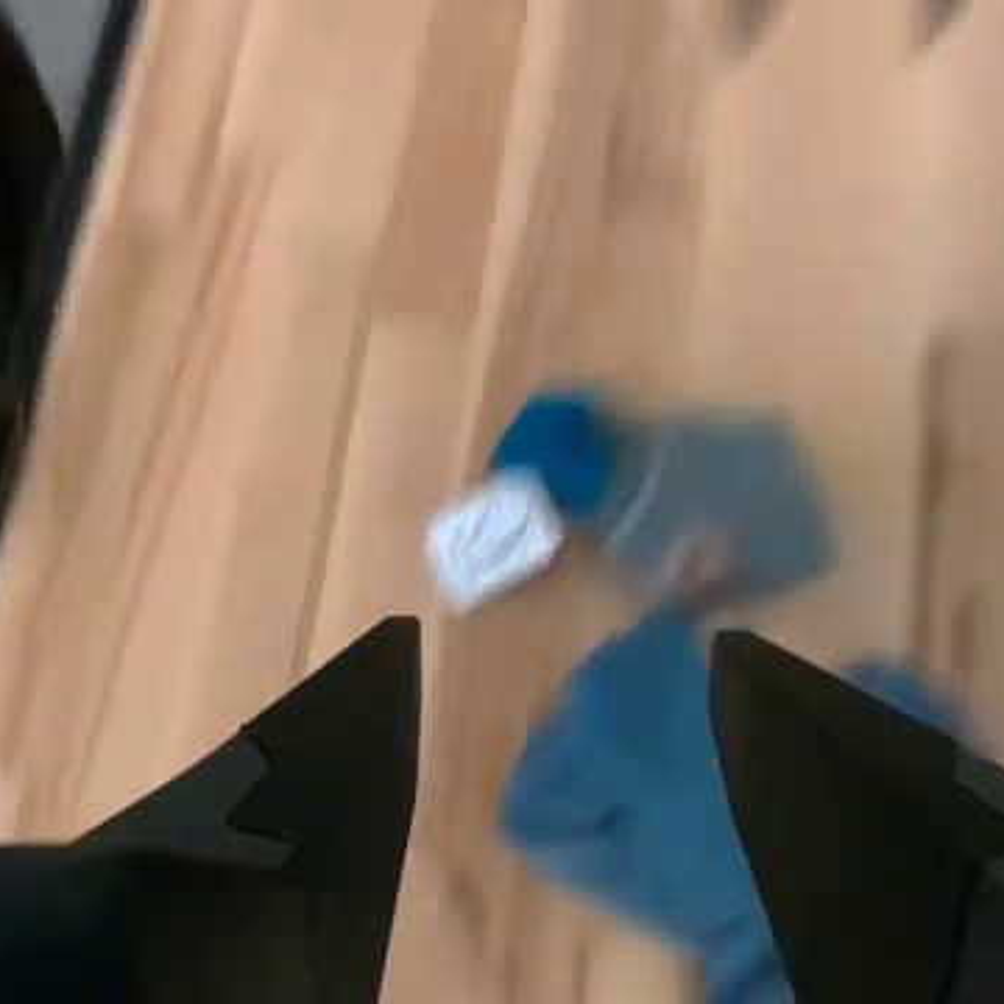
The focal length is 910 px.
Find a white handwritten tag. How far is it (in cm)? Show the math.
Position in the image: (497, 531)
Opposite edges: (433, 570), (550, 506)
Size in pixels = √((550 − 433)² + (570 − 506)²) = 133 px
Actual size ≈ 5.0 cm
Distance = focal length × actual size / size in pixels = 910 × 5.0 / 133 = 34.2 cm
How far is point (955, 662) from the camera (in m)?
0.319
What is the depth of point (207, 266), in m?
0.389
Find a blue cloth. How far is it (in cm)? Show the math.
Position in the image: (553, 444)
Opposite edges: (518, 415), (612, 474)
Size in pixels = √((612 − 518)² + (474 − 415)²) = 111 px
Actual size ≈ 4.3 cm
Distance = focal length × actual size / size in pixels = 910 × 4.3 / 111 = 35.3 cm
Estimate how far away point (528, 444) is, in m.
0.340
